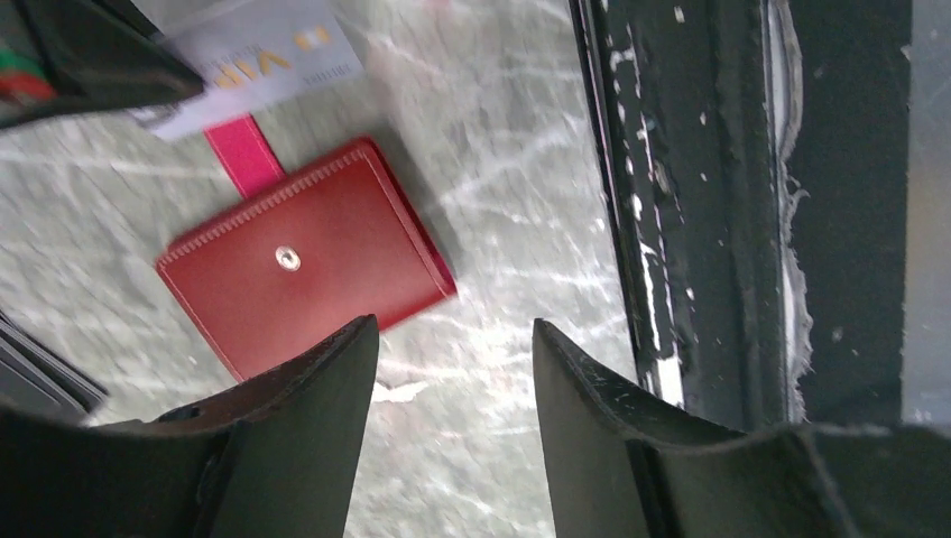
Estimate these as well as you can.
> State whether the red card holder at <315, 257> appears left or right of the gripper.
I'm going with left.
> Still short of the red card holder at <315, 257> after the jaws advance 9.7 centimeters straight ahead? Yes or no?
no
